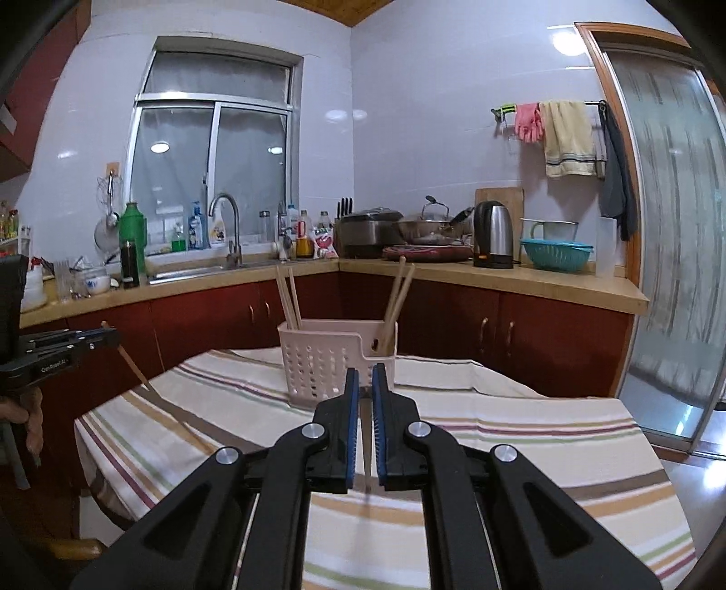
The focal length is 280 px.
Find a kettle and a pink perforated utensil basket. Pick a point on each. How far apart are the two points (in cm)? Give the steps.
Kettle: at (492, 222), depth: about 81.6 cm
Pink perforated utensil basket: at (318, 353), depth: about 42.2 cm
Offset in the image plane: about 60.3 cm
Depth offset = 81.6 - 42.2 = 39.4 cm
Distance = sqrt(offset in the image plane^2 + depth offset^2) = sqrt(60.3^2 + 39.4^2) = 72.0 cm
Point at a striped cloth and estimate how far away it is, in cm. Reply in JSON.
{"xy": [364, 541], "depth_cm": 20.8}
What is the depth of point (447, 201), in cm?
136.3
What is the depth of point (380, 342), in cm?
45.7
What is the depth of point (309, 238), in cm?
147.7
